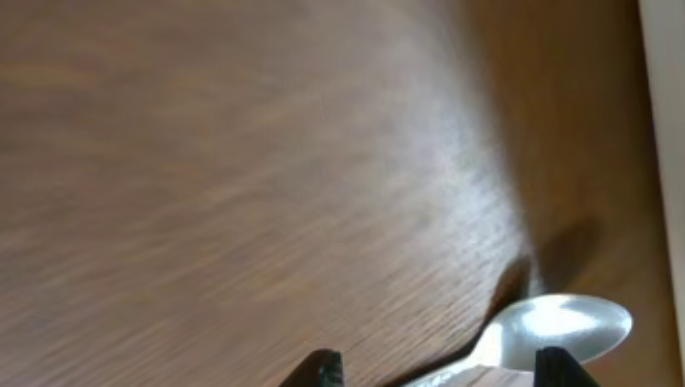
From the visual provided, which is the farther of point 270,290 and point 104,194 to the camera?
point 270,290

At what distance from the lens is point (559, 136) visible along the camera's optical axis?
0.563 feet

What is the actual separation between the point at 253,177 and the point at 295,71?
24 millimetres

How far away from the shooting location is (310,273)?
0.492ft

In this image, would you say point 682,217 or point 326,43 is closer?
point 326,43

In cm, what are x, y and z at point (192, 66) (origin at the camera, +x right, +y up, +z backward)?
(-2.8, 2.4, -12.3)

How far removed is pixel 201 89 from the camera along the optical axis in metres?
0.125

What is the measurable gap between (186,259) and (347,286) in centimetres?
4.0

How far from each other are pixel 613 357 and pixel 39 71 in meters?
0.201

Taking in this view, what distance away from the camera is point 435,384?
18.0cm

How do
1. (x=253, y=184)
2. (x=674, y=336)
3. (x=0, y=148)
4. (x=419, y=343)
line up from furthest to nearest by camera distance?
(x=674, y=336)
(x=419, y=343)
(x=253, y=184)
(x=0, y=148)

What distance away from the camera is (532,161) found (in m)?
0.170

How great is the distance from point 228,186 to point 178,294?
2.5 centimetres

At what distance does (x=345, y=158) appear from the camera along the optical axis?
0.144 metres

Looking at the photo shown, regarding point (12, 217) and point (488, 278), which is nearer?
point (12, 217)

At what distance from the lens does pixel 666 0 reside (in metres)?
0.149

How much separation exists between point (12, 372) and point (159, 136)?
52 mm

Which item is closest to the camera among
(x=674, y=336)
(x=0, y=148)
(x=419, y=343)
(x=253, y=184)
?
(x=0, y=148)

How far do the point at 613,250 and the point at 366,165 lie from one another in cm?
10.4

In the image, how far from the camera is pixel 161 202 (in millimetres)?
130

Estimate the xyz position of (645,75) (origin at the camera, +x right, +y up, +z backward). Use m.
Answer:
(0.094, 0.037, -0.180)

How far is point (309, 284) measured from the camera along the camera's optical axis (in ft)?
0.494

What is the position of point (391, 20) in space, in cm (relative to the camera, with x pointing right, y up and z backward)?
(1.1, 3.9, -13.7)
